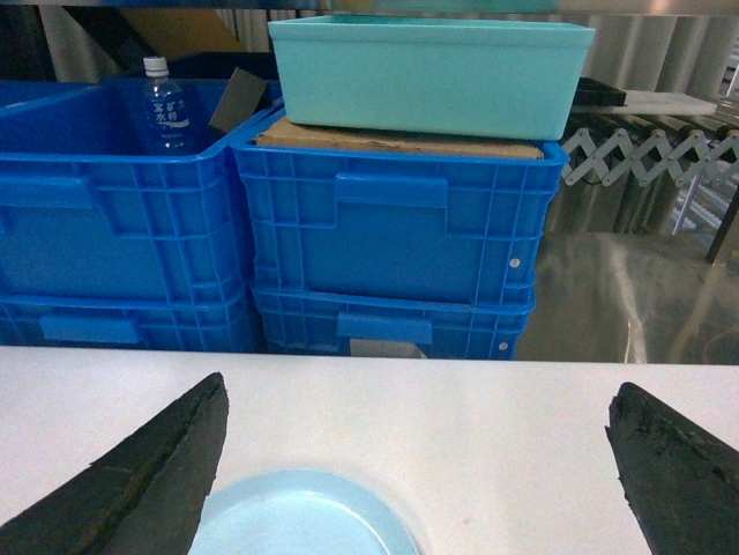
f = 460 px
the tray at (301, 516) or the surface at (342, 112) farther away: the surface at (342, 112)
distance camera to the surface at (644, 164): 1217mm
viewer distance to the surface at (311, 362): 487mm
